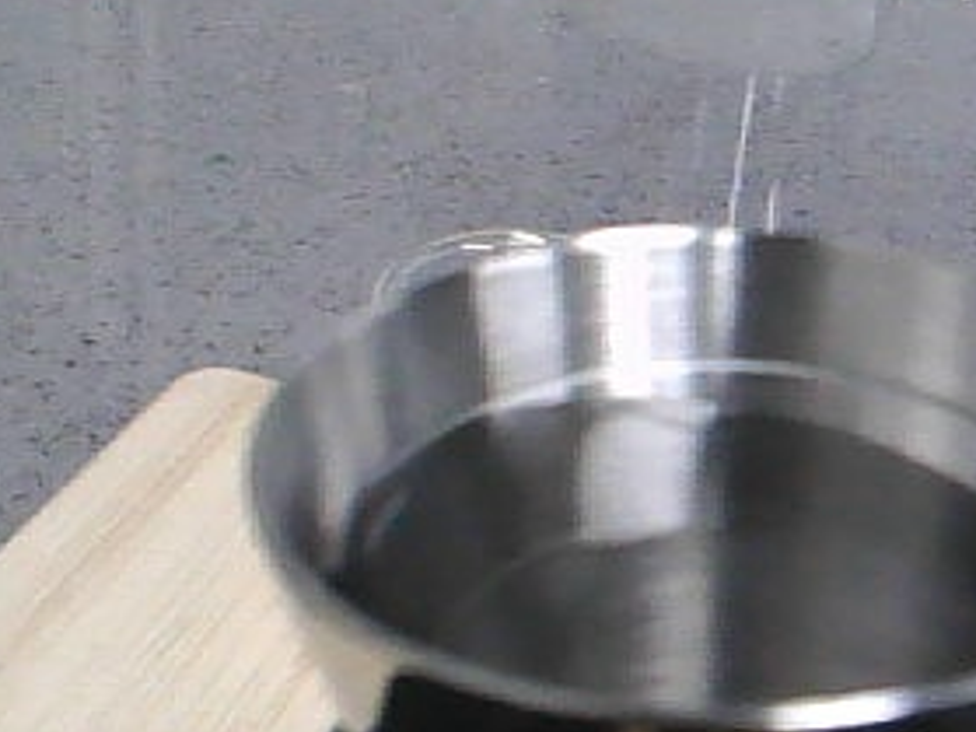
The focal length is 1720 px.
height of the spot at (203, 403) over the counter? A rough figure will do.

Its height is 0.02 m.

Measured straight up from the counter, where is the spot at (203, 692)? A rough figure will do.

It's 0.02 m up.

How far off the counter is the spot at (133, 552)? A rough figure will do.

It's 0.02 m up.

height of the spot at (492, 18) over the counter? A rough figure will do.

It's 0.00 m up.

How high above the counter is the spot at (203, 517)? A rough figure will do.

Its height is 0.02 m.

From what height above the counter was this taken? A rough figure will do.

It's 0.21 m up.

